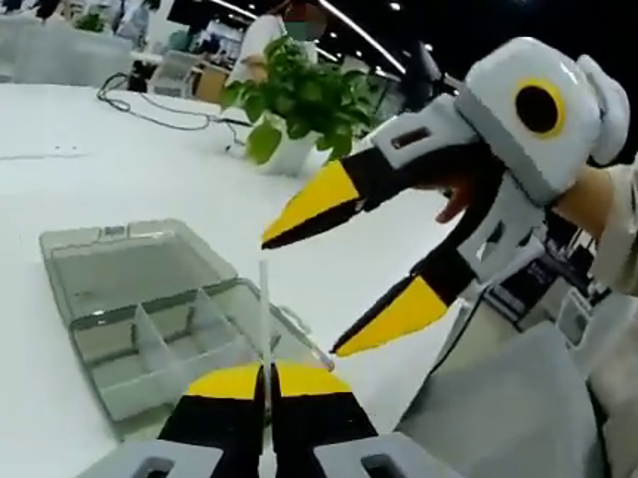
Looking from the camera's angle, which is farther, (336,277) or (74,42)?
(74,42)

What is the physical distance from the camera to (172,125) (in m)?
0.712

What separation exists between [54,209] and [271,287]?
0.283 m

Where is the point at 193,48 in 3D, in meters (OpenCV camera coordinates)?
(-1.455, -2.356, 3.076)

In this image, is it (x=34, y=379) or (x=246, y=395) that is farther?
(x=34, y=379)

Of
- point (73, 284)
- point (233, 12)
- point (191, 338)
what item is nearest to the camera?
point (73, 284)

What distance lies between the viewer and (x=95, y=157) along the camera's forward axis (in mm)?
408

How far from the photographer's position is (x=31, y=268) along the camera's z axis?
0.195 m

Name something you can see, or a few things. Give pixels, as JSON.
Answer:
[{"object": "open clear plastic box", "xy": [102, 278]}, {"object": "thin clear divider", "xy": [261, 301]}]

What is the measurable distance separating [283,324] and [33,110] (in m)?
0.738

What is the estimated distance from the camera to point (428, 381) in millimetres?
335

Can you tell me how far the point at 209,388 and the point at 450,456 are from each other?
0.225 meters

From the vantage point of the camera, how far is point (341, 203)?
0.438 feet

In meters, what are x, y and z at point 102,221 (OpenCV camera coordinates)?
(-0.251, -0.019, 0.302)

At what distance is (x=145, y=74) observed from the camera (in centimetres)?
239.0

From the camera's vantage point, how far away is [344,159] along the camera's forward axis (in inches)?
5.46

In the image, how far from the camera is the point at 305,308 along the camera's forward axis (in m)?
0.352

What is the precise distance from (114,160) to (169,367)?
419mm
